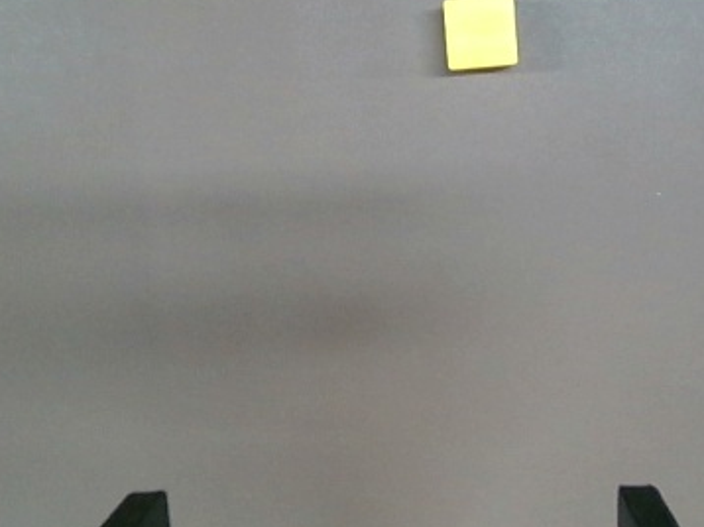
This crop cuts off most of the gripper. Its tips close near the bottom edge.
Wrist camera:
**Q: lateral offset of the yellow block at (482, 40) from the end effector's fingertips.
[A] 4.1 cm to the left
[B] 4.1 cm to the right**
B

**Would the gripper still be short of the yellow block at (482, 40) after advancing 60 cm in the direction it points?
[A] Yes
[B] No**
B

